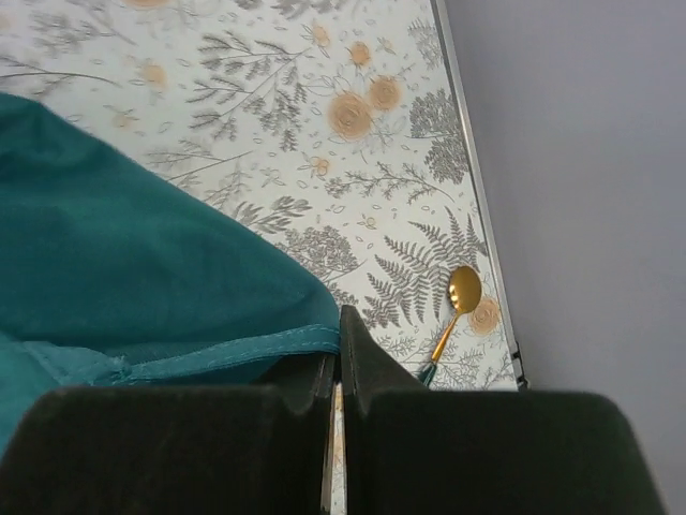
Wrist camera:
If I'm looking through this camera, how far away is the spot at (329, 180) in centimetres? ~36.1 cm.
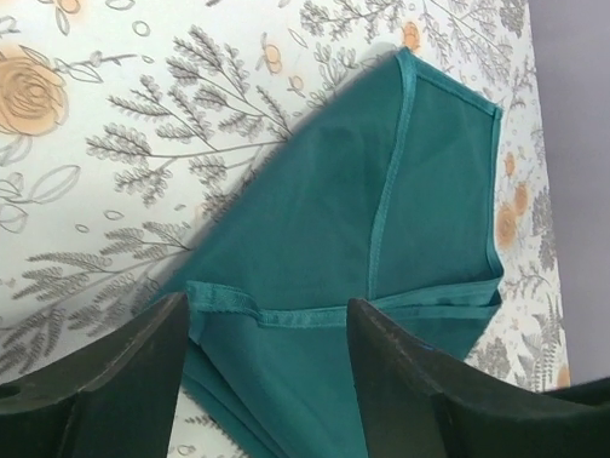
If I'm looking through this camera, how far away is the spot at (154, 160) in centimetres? ~19.0 cm.
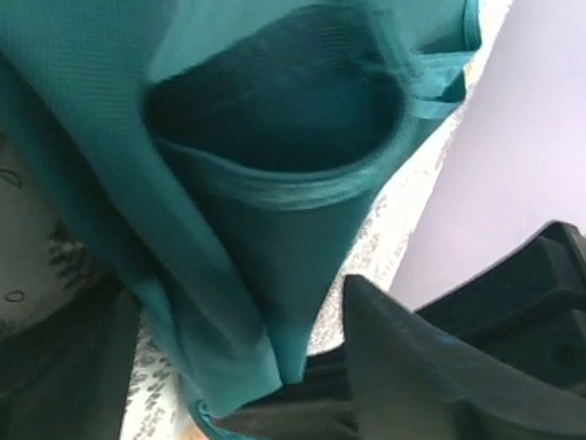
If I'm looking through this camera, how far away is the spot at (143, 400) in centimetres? ~19.4 cm.
